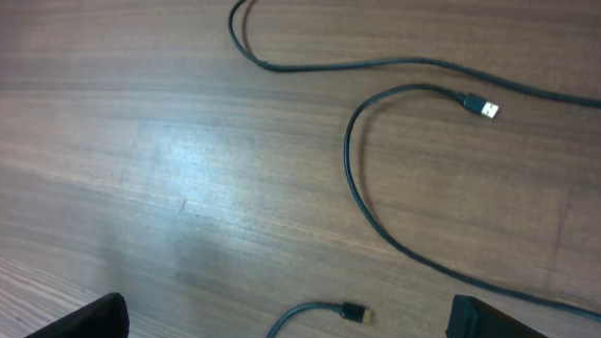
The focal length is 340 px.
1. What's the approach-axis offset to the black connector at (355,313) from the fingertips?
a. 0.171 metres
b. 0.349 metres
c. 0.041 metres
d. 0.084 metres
a. 0.171 metres
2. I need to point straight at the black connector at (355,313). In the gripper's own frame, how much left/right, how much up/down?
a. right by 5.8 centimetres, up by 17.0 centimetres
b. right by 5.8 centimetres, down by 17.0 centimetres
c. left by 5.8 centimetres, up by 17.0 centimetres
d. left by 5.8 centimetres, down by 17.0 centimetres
b. right by 5.8 centimetres, down by 17.0 centimetres
